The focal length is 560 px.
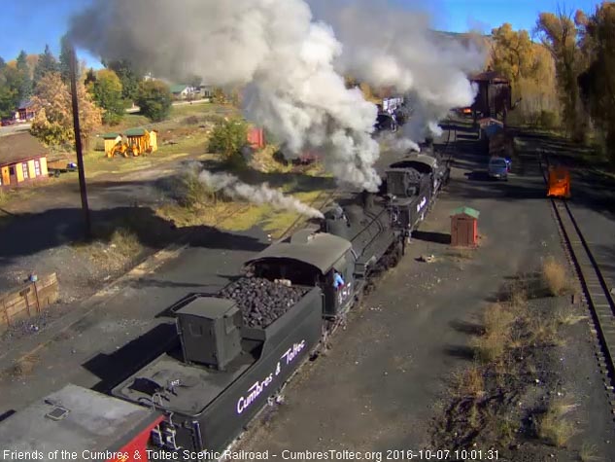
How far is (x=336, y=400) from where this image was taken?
12.5m

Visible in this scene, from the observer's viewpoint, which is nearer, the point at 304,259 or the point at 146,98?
the point at 304,259

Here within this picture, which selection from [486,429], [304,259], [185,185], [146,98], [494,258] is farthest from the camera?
[146,98]

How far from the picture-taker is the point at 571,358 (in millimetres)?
13922

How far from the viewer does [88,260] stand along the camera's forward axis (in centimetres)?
2183

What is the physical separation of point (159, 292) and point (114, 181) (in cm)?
2163

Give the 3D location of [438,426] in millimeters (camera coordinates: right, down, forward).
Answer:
(2706, 4028, 11531)

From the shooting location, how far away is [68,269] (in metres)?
20.8

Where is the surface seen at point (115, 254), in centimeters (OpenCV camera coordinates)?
(-781, 95, 2270)

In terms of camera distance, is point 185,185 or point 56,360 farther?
point 185,185

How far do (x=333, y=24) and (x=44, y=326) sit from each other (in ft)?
47.7

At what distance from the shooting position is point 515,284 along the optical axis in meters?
18.9

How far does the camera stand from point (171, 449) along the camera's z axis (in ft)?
30.2

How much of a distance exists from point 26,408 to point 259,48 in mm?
10438

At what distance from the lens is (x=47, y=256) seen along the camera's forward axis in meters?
22.1

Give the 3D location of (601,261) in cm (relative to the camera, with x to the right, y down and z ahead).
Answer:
(1110, 114, 2108)

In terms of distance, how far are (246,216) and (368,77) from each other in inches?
354

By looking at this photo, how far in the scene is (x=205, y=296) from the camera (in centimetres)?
1213

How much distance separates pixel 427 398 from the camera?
41.2 feet

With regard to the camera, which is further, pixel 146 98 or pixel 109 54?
pixel 146 98

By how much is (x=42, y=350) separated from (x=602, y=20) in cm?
3872

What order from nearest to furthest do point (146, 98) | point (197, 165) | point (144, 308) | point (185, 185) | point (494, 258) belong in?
point (144, 308) < point (494, 258) < point (185, 185) < point (197, 165) < point (146, 98)

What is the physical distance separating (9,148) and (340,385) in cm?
3369
